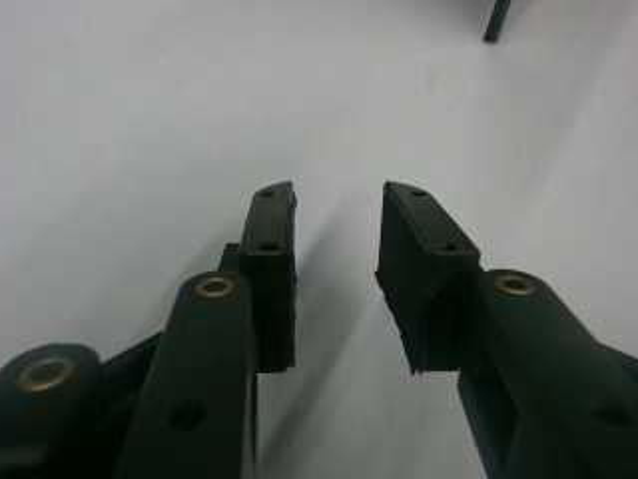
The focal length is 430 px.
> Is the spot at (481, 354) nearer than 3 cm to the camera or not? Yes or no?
no
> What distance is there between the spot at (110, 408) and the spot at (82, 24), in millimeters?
144 mm
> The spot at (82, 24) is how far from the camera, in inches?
5.9 in
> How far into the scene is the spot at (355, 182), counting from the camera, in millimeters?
141 mm
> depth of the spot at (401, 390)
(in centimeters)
11.5 cm
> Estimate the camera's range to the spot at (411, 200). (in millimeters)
96 mm
